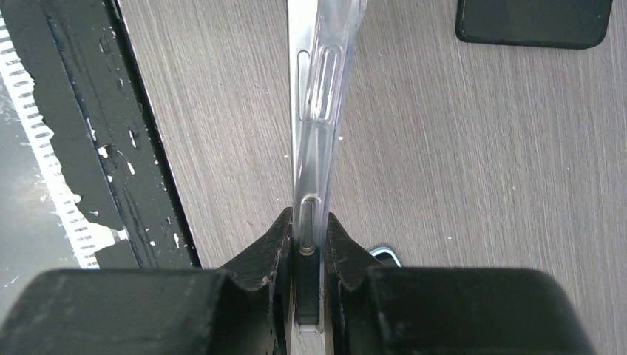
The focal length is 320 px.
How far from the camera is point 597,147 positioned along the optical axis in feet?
1.17

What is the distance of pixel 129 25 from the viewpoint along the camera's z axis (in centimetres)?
32.7

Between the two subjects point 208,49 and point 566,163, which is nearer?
point 208,49

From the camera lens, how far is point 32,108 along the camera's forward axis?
337 millimetres

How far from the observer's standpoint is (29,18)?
32.1 centimetres

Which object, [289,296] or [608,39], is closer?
[289,296]

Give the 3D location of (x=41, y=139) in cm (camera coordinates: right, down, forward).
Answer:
(-29.7, -4.3, 34.3)

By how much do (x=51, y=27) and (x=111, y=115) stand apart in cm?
10.1

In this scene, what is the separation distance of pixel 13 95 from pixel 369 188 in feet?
1.29

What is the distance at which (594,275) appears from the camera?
384mm

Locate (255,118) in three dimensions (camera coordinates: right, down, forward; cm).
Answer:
(-6.5, -6.5, 34.6)

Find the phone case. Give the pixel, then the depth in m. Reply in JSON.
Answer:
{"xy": [316, 96], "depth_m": 0.084}

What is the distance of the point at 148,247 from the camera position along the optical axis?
36.9cm

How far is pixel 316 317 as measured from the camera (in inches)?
4.25

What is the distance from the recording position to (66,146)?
34.5 cm

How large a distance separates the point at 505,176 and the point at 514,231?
68mm

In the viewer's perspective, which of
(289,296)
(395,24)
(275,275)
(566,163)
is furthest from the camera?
(566,163)

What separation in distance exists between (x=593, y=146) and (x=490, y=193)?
0.12 m
